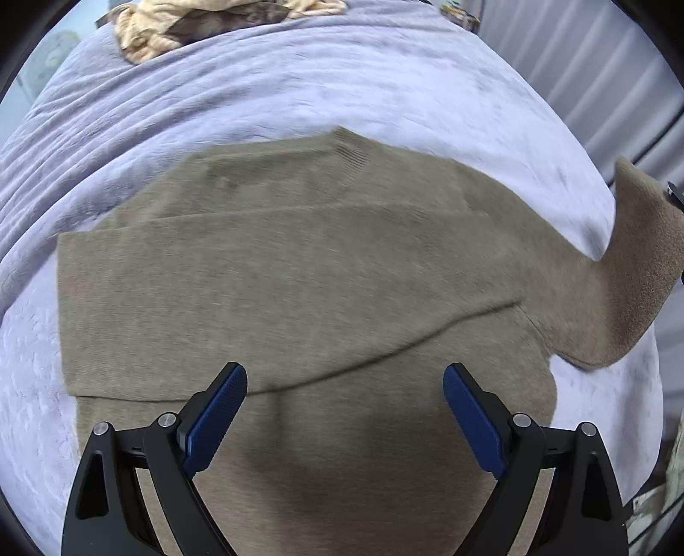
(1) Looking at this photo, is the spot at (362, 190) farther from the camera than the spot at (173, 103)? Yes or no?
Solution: No
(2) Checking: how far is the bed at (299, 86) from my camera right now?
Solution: The bed at (299, 86) sits about 24.8 centimetres away.
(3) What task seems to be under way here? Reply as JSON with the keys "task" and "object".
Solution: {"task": "folding", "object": "brown garment"}
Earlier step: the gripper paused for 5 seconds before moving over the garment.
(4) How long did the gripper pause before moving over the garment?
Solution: The gripper paused for 5 seconds.
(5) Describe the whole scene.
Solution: A brownish garment lies partly folded on a wrinkled, pale lavender sheet, with one sleeve stretching out to the right. Two black gripper fingers with blue pads reach in from the bottom of the view. Some yellowish and dark fabric is bunched up at the top left.
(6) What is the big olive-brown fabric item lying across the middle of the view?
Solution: A long-sleeved shirt or top
